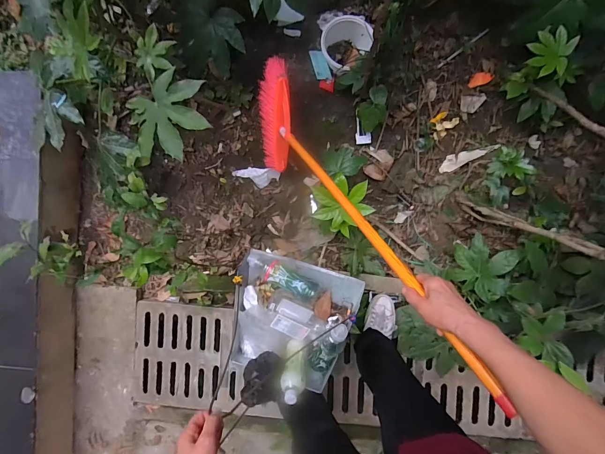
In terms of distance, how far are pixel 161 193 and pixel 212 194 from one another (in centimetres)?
18.9

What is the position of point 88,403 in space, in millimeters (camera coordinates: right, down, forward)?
(-781, 643, 1210)

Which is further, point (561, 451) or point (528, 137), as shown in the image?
point (528, 137)

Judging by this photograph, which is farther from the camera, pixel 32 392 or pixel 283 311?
pixel 32 392

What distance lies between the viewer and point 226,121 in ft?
3.762

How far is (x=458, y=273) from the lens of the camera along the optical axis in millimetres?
1024

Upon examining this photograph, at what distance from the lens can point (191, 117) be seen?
695 mm

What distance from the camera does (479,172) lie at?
3.619 feet

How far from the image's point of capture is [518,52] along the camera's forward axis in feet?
3.432

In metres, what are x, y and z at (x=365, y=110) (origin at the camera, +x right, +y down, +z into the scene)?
(0.194, -0.360, 1.023)

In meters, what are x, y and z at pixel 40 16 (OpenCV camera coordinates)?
(-0.704, -0.564, 0.889)

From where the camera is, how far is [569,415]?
329mm

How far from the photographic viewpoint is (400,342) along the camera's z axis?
3.600 ft

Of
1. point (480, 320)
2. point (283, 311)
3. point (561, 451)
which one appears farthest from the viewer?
point (283, 311)

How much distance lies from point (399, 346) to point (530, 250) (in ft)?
1.606

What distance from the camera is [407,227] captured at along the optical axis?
116.0 centimetres

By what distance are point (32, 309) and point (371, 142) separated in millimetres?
1191

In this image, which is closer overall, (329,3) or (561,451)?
(561,451)

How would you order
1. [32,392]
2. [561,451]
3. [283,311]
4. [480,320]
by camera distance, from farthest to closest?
[32,392]
[283,311]
[480,320]
[561,451]

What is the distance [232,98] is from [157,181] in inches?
15.69

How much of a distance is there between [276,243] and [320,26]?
73.6cm

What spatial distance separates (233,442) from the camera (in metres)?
1.206

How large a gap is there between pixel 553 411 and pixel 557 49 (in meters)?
0.994
